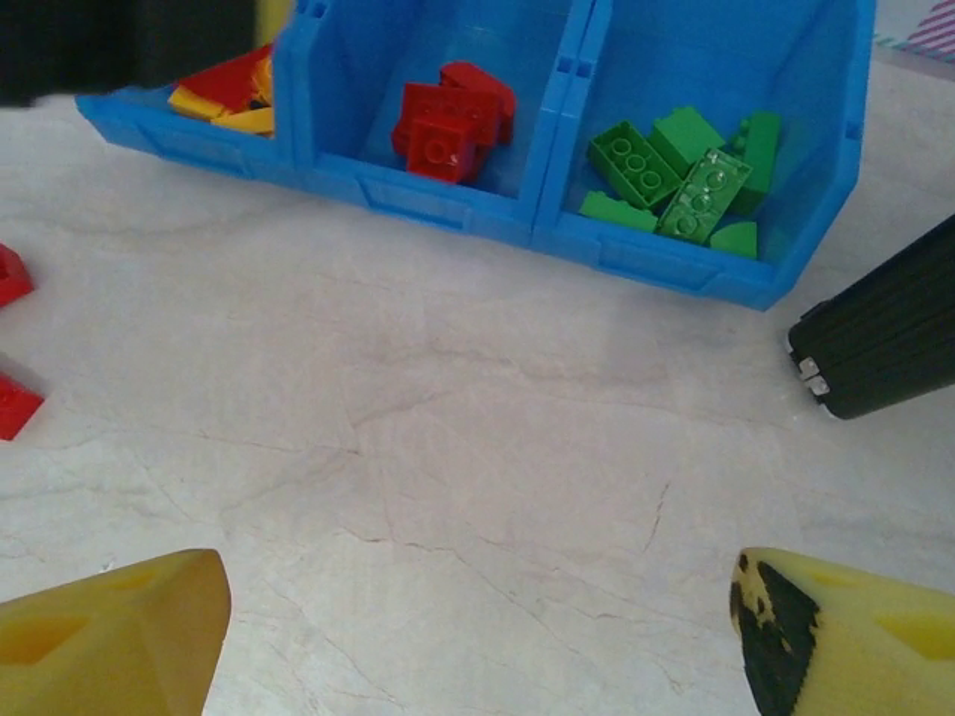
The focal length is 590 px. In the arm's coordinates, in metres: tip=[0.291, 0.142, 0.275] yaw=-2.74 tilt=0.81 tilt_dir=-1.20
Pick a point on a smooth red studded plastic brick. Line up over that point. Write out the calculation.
Smooth red studded plastic brick: pixel (442, 148)
Going straight down, the gripper lands at: (468, 576)
Gap right in the image: about -0.014 m
Gap up in the image: about 0.258 m
Image right, in the arm's axes = (cos(yaw), sin(yaw)) = (cos(-2.74), sin(-2.74)) = (-0.920, -0.391)
Image up, in the arm's axes = (-sin(yaw), cos(yaw)) = (0.391, -0.920)
Move = gap right * image right + gap up * image up = -0.014 * (-0.920, -0.391) + 0.258 * (0.391, -0.920) = (0.114, -0.232) m
New position = tip + move = (0.291, 0.142) + (0.114, -0.232) = (0.405, -0.090) m
Length of the move = sqrt(0.114^2 + (-0.232)^2) = 0.258 m
Lined up to begin with (within 0.02 m)? 0.258 >= 0.02, so no
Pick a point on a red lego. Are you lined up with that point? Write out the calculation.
Red lego: pixel (466, 75)
Going straight down, the gripper lands at: (468, 576)
Gap right in the image: about 0.002 m
Gap up in the image: about 0.327 m
Image right, in the arm's axes = (cos(yaw), sin(yaw)) = (cos(-2.74), sin(-2.74)) = (-0.920, -0.391)
Image up, in the arm's axes = (-sin(yaw), cos(yaw)) = (0.391, -0.920)
Move = gap right * image right + gap up * image up = 0.002 * (-0.920, -0.391) + 0.327 * (0.391, -0.920) = (0.126, -0.302) m
New position = tip + move = (0.291, 0.142) + (0.126, -0.302) = (0.417, -0.160) m
Length of the move = sqrt(0.126^2 + (-0.302)^2) = 0.327 m
Lined up (within 0.02 m)? 0.327 >= 0.02, so no
